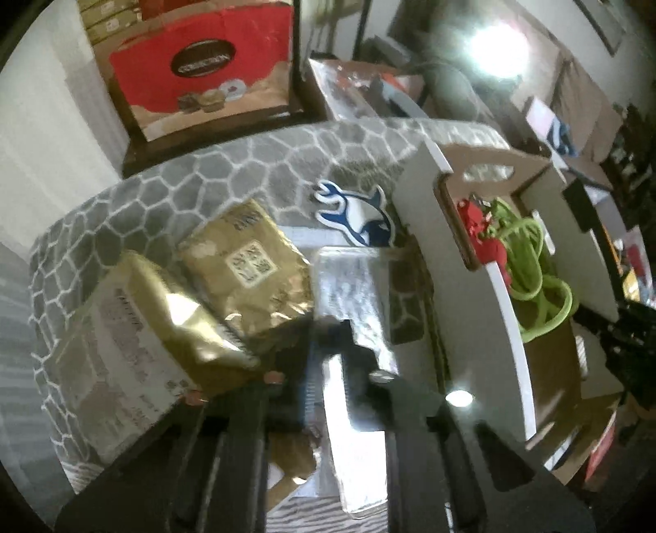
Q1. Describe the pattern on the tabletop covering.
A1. Grey pebble-like cells with pale outlines

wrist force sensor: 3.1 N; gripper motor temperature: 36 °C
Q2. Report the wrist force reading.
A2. 3.1 N

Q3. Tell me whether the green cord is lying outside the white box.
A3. No, the green cord is inside the white box.

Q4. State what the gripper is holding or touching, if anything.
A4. The gripper appears to be touching or holding the shiny silver packet between its fingers.

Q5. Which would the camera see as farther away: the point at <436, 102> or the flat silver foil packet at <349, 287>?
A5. The point at <436, 102>

